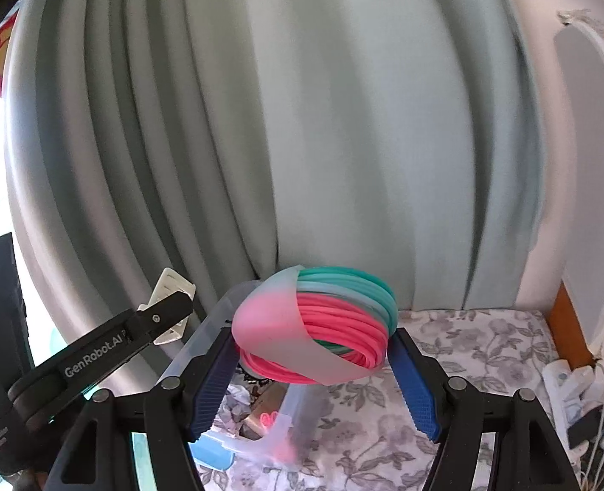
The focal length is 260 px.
**Question:** Estimate depth: the point at 189,207. Use centimeters.
**Answer:** Around 45.8 cm.

**Question:** Which of these two is further from the camera: the point at 408,452, the floral cloth at pixel 455,344?
**Answer:** The floral cloth at pixel 455,344 is the more distant one.

**Question:** Estimate how far the point at 232,122 lies from the floral cloth at pixel 455,344 in the physical scene. Use centimeters.
**Answer:** Looks like 58.4 cm.

**Question:** Estimate depth: the point at 280,168. Use centimeters.
**Answer:** About 40.6 cm from the camera.

